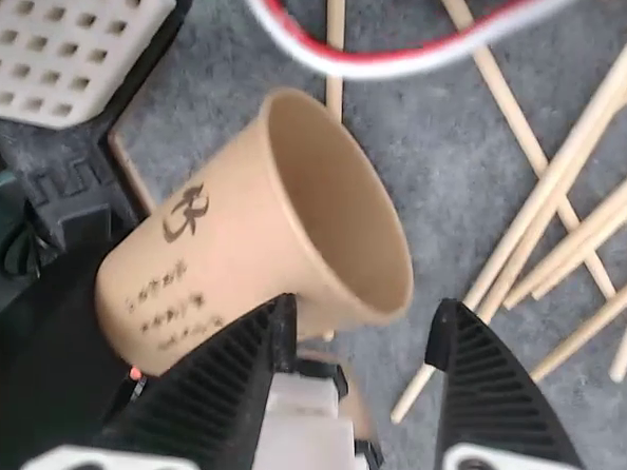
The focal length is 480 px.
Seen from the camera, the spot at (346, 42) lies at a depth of 163 mm.
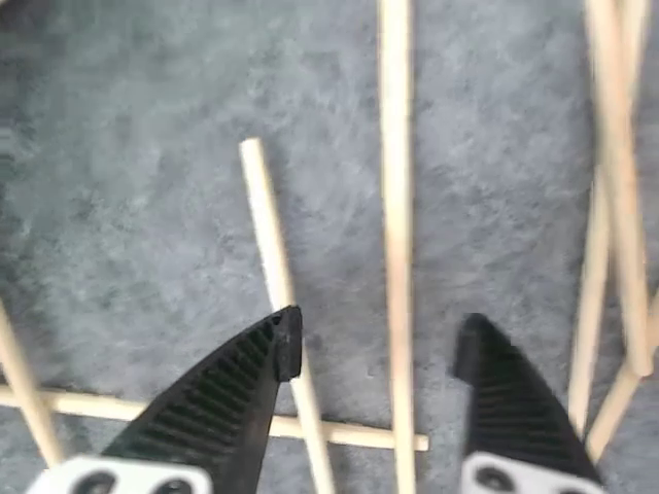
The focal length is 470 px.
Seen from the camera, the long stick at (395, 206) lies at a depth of 121 mm.
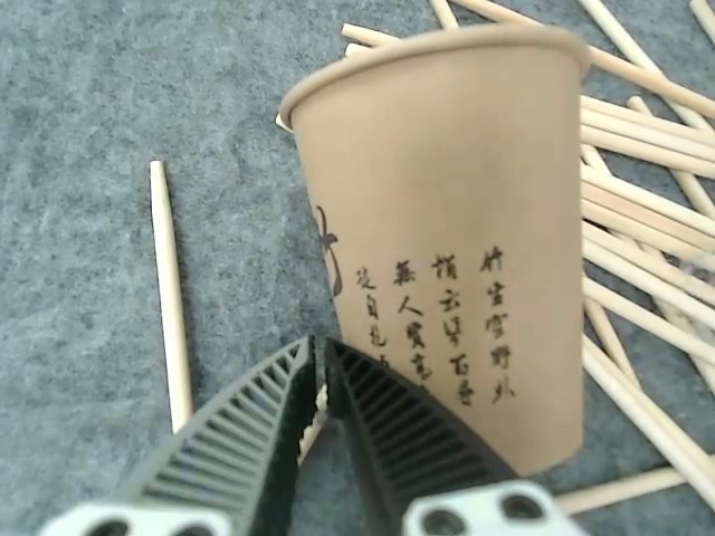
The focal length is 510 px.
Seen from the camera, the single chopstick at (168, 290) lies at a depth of 159 mm.
